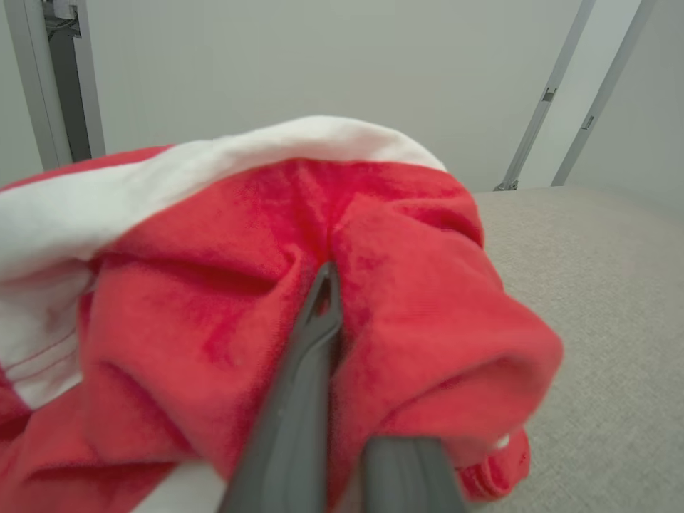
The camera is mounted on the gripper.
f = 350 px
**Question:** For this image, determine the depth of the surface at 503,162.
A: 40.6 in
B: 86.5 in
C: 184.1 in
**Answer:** A: 40.6 in

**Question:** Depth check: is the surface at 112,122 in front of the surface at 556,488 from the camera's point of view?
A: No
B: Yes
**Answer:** A: No

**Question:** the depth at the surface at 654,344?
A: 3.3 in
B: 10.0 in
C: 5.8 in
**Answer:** B: 10.0 in

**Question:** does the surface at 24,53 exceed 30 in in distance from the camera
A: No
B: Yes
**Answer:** A: No

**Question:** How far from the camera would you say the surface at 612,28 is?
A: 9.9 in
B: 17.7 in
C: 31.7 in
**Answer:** C: 31.7 in

